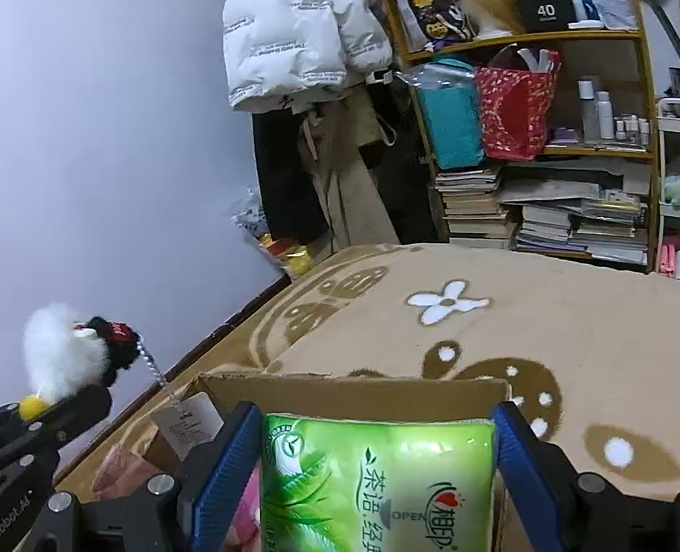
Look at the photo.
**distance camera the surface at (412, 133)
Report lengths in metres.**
Roughly 1.199 metres from the viewpoint.

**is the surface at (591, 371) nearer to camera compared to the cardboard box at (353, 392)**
no

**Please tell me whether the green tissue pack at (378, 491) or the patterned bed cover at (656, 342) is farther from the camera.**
the patterned bed cover

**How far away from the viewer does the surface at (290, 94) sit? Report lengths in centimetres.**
The depth is 92.1 centimetres.

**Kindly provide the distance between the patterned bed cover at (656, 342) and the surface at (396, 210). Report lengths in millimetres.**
Around 1031 millimetres, point to point.

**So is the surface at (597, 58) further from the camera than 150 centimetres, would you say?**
no

